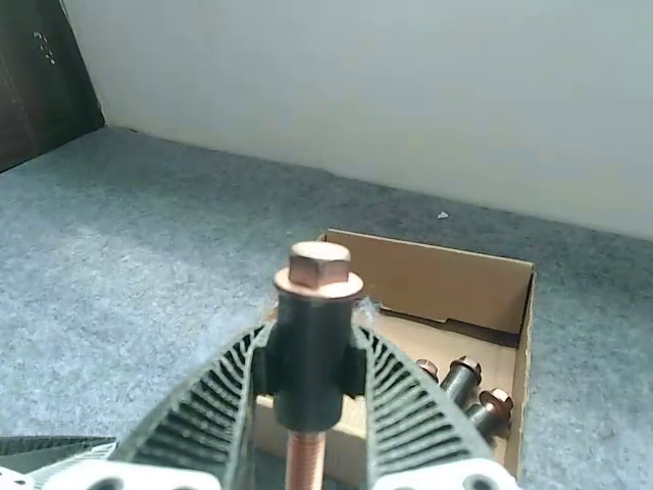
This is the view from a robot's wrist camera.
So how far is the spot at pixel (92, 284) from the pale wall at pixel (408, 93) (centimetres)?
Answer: 34.1 centimetres
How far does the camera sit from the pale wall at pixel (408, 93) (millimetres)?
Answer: 447 millimetres
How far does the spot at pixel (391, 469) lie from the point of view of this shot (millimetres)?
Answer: 77 millimetres
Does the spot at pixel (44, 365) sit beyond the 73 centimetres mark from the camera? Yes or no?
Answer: no
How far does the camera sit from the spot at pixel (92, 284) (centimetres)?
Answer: 40.8 centimetres
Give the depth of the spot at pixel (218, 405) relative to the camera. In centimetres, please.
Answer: 9.1 centimetres
